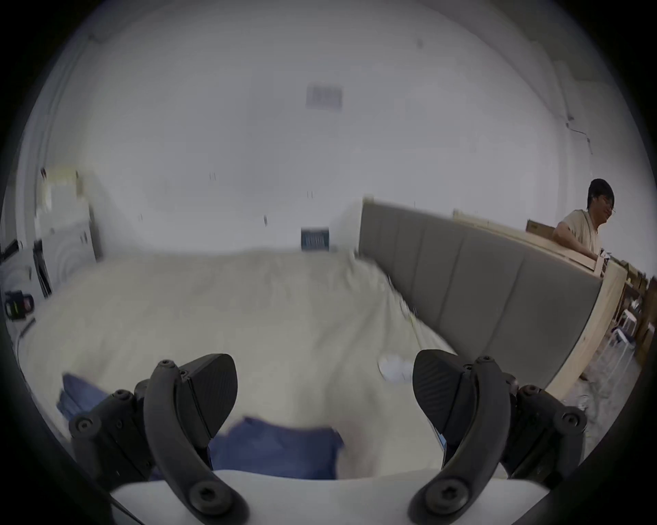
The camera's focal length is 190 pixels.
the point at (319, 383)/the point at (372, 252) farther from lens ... point at (372, 252)
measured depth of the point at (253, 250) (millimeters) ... 1157
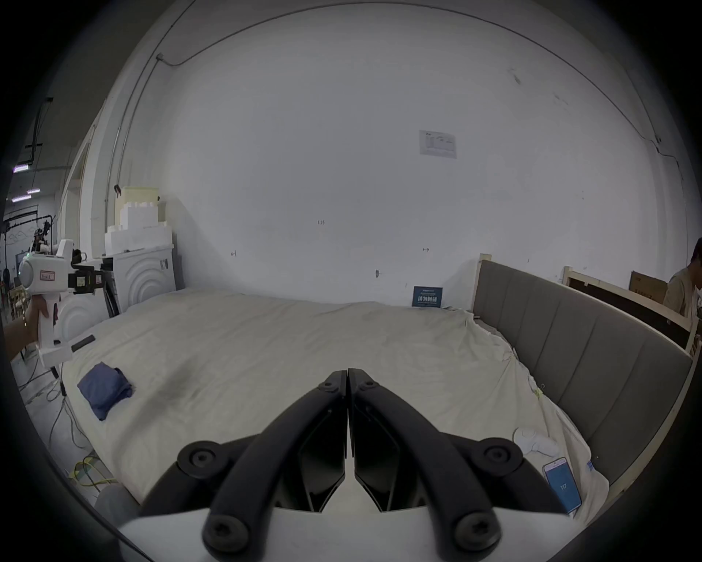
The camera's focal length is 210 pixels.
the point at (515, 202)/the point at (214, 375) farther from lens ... point at (515, 202)
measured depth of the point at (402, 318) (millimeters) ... 919
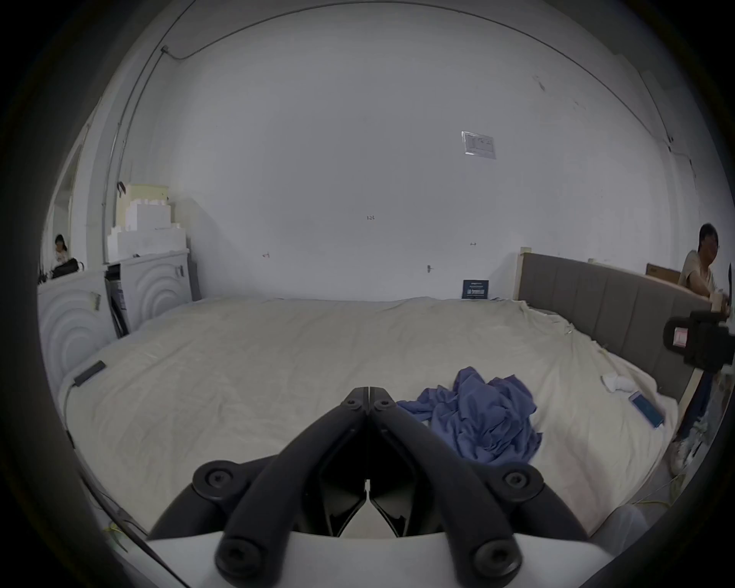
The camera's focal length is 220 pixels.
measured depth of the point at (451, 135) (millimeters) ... 994
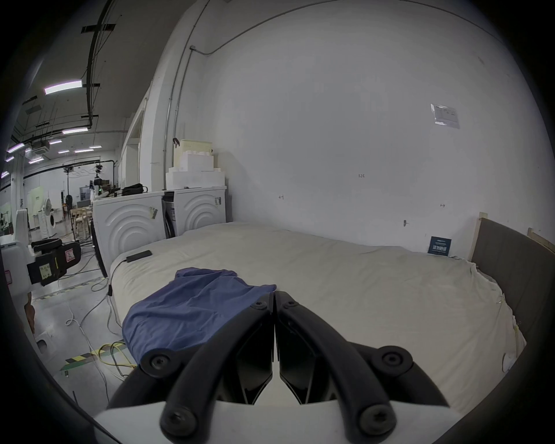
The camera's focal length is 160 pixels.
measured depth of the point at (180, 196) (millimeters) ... 1153
